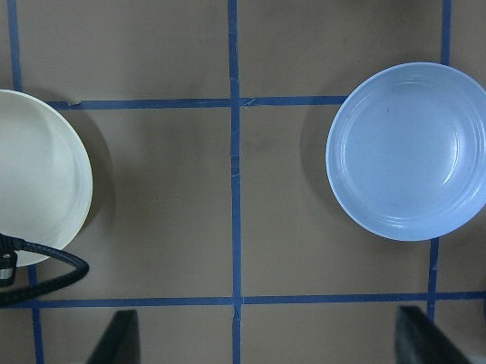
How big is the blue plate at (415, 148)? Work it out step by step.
Physical span ≈ 19.9 cm
Edge pixels: (351, 216), (481, 86)
Apparent span = √((481 − 351)² + (216 − 86)²) = 184 px
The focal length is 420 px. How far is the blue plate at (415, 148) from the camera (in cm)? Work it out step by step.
Depth = focal length × physical span / apparent span = 420 × 19.9 / 184 = 45.4 cm
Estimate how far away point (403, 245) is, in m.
0.509
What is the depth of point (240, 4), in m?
0.471
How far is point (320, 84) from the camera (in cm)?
48.3
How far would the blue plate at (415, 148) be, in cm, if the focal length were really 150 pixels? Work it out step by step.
Depth = focal length × physical span / apparent span = 150 × 19.9 / 184 = 16.2 cm
